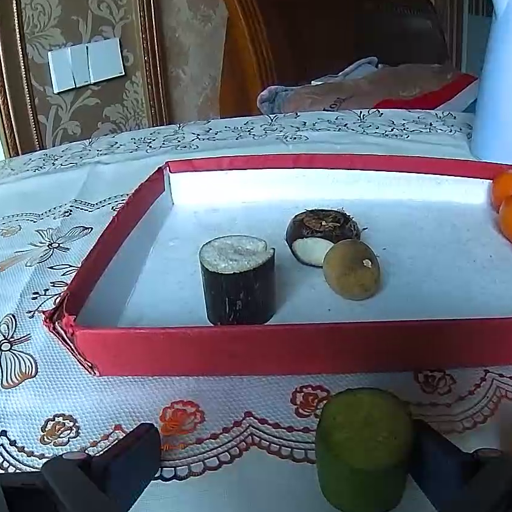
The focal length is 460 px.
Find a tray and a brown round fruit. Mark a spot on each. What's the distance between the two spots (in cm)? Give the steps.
Tray: pixel (460, 299), depth ≈ 22.9 cm
Brown round fruit: pixel (351, 269), depth ≈ 21.7 cm
Offset in the image plane ≈ 6.2 cm
Depth offset = 22.9 - 21.7 = 1.2 cm
Total distance = √(offset in the image plane² + depth offset²) = √(6.2² + 1.2²) = 6.3 cm
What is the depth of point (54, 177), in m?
0.418
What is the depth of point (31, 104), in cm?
70.4
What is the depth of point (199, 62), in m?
1.062
